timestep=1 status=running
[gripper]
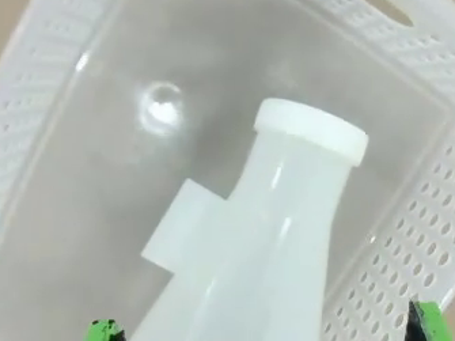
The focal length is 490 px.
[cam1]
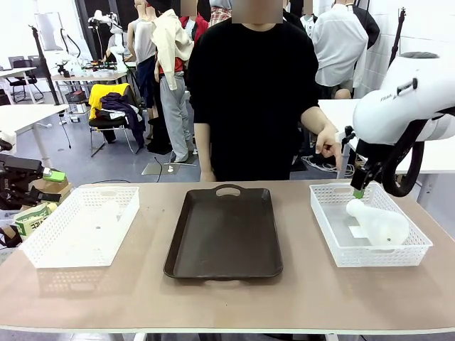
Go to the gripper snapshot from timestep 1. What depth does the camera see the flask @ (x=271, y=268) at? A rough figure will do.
approximately 21 cm
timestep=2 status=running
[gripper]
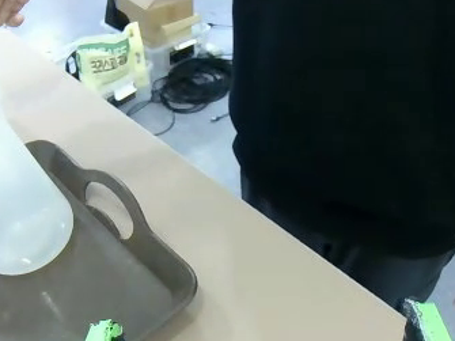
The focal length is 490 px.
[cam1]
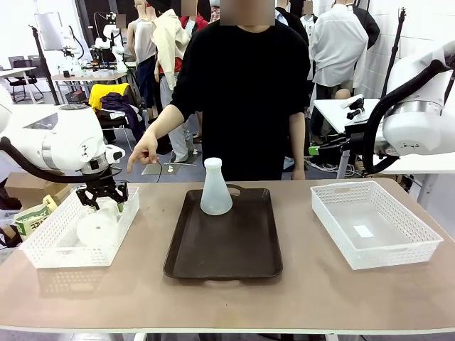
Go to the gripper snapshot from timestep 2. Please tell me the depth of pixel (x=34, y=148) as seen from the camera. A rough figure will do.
approximately 52 cm
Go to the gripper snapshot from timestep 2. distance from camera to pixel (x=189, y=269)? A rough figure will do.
approximately 39 cm
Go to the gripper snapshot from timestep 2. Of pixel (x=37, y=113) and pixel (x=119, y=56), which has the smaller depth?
pixel (x=37, y=113)
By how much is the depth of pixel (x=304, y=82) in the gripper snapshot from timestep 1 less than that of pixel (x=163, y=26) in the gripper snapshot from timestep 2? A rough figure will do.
187 cm
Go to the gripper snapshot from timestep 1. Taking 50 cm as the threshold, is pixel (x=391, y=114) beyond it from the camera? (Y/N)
N
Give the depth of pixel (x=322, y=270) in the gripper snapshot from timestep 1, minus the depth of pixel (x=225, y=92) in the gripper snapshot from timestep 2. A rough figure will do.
-188 cm
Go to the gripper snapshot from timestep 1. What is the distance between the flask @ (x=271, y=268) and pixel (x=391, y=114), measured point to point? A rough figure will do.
approximately 11 cm
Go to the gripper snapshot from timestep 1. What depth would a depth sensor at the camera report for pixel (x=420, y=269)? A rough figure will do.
approximately 23 cm
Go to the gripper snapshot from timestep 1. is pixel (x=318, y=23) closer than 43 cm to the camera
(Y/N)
Y
